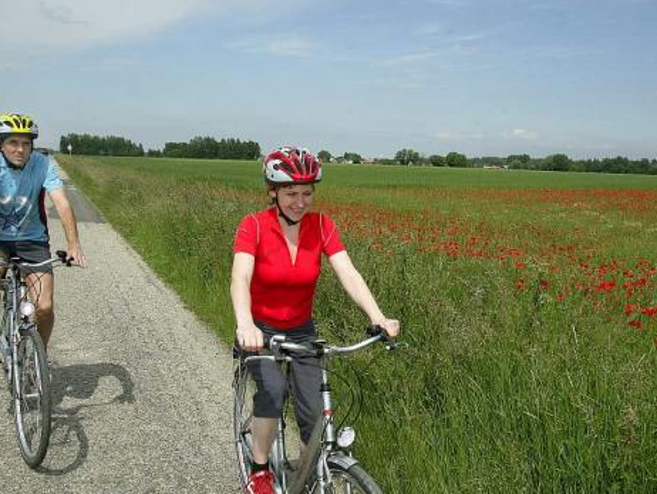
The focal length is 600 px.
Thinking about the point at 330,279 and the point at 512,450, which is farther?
the point at 330,279

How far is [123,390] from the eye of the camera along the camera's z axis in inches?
223

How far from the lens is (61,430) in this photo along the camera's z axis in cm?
482

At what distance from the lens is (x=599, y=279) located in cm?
781

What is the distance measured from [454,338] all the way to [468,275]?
11.4 feet

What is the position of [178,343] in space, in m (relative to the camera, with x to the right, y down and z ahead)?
(-1.74, 1.13, 7.08)

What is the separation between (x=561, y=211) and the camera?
79.3 ft

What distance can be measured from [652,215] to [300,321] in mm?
22375

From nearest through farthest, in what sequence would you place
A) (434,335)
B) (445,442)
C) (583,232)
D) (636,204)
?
(445,442) < (434,335) < (583,232) < (636,204)

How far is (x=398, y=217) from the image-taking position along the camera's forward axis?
16522mm

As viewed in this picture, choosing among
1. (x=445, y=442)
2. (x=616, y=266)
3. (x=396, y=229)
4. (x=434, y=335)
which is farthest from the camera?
(x=396, y=229)

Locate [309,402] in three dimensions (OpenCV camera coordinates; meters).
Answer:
(-0.10, 0.82, 3.17)

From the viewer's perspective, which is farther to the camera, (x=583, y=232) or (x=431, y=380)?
(x=583, y=232)

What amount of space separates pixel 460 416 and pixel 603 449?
1046 millimetres

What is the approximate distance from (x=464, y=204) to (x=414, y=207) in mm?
3014

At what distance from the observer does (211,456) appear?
4.45 m

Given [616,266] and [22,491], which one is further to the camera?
[616,266]

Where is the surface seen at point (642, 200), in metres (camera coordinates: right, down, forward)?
(15.90, -2.38, 29.60)

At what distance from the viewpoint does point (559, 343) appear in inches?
146

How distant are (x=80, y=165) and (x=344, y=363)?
214ft

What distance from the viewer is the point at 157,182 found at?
2767cm

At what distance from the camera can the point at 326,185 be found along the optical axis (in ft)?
140

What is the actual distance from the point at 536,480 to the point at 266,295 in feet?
5.67
